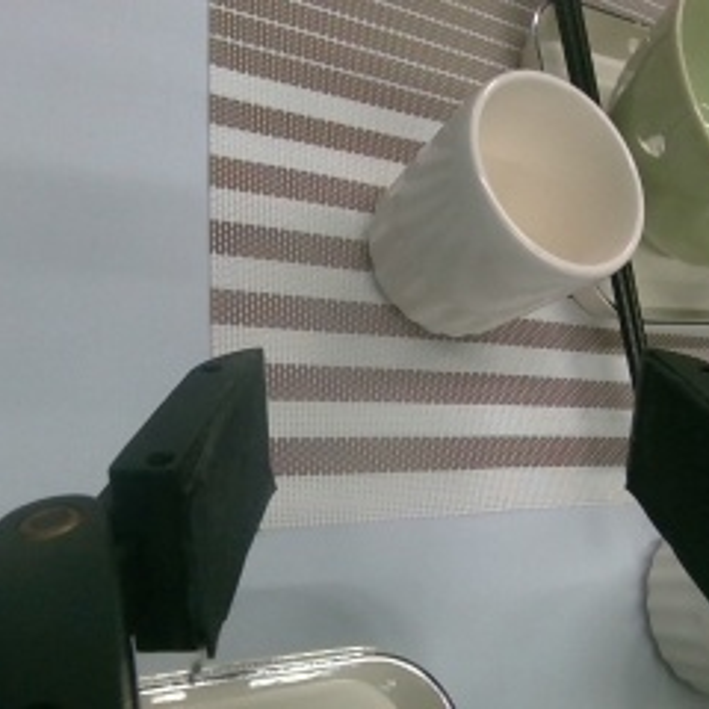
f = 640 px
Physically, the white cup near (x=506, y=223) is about 3.4 inches in length.
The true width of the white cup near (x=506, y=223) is 2.2 inches.
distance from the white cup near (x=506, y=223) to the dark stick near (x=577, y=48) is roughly 5.9 inches
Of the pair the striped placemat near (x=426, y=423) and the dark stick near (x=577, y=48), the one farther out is the dark stick.
